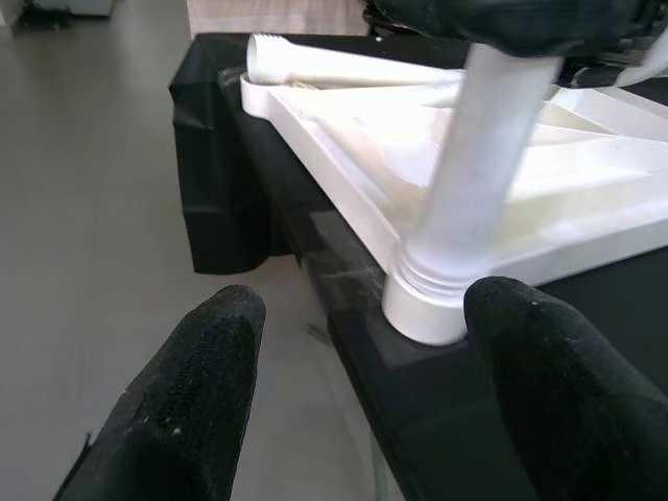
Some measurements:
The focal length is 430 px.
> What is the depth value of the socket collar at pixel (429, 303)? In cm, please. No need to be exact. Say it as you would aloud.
twenty-two centimetres
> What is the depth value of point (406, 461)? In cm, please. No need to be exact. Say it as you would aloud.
nineteen centimetres
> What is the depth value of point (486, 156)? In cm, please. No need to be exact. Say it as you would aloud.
eighteen centimetres
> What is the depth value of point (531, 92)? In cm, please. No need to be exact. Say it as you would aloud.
sixteen centimetres
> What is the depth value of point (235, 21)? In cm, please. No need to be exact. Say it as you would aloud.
one hundred eighteen centimetres
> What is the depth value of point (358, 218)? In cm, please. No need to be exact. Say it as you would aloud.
thirty centimetres
